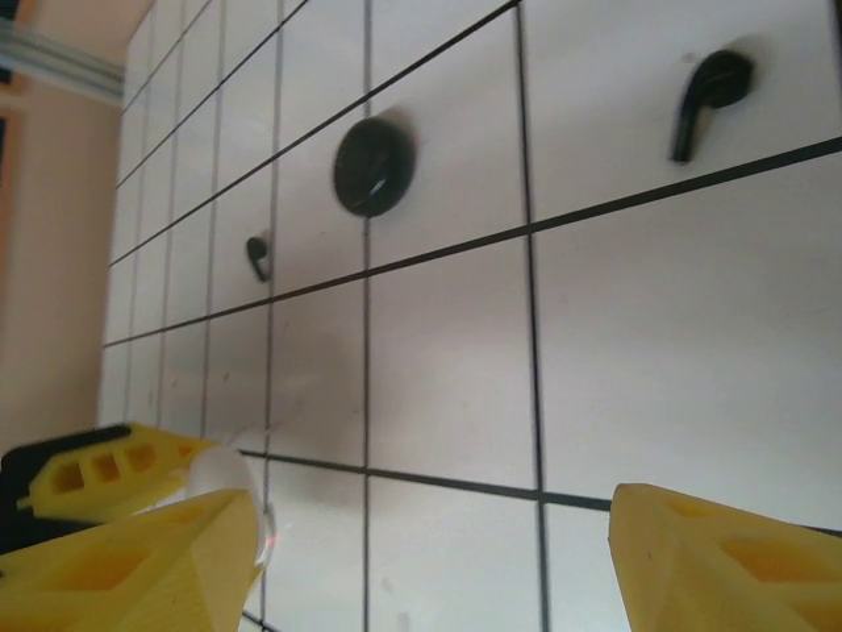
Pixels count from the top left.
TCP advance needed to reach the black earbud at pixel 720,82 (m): 0.10
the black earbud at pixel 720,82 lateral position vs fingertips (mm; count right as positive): 85
